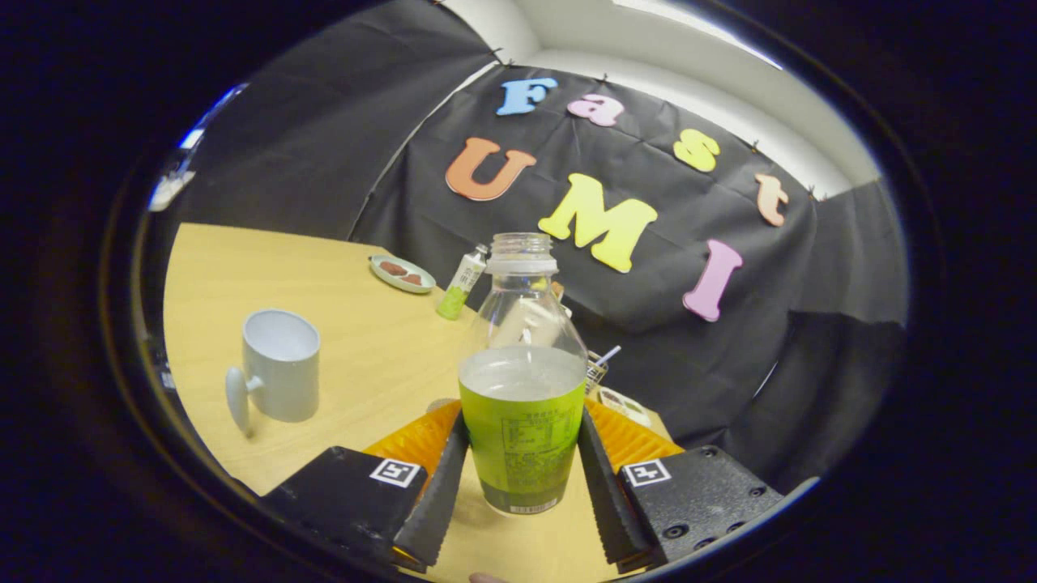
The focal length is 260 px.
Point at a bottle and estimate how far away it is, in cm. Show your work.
Position in the image: (523, 353)
Edges: (459, 369), (585, 377)
Span in pixels = √((585 − 459)² + (377 − 369)²) = 126 px
Actual span ≈ 5.3 cm
Depth = focal length × actual span / span in pixels = 260 × 5.3 / 126 = 10.9 cm
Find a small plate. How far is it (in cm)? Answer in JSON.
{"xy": [394, 280], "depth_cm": 63.6}
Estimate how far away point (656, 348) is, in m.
0.742
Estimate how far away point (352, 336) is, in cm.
34.6
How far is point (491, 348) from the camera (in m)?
0.102
